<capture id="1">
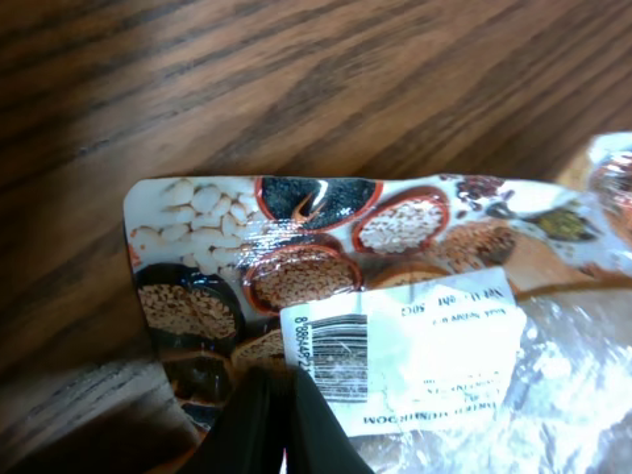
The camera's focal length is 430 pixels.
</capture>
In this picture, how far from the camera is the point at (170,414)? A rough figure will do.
0.10 m
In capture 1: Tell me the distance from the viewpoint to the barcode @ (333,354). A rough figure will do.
0.09 m
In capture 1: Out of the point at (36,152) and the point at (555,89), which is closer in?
the point at (36,152)
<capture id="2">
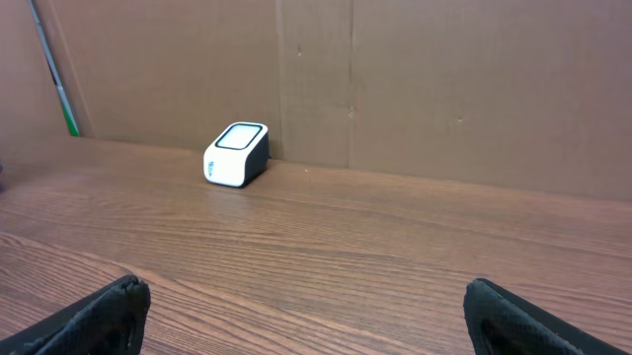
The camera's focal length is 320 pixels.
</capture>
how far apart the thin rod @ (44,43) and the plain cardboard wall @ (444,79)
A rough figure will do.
1.02 m
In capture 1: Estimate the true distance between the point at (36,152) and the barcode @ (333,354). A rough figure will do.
0.07 m
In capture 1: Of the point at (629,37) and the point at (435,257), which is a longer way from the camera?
the point at (629,37)
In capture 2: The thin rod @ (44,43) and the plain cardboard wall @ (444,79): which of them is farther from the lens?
the thin rod
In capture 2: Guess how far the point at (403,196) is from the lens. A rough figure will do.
0.54 m
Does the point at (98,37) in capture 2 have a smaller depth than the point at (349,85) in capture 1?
no
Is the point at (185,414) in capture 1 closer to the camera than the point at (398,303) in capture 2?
yes
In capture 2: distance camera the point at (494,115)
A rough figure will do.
0.53 m
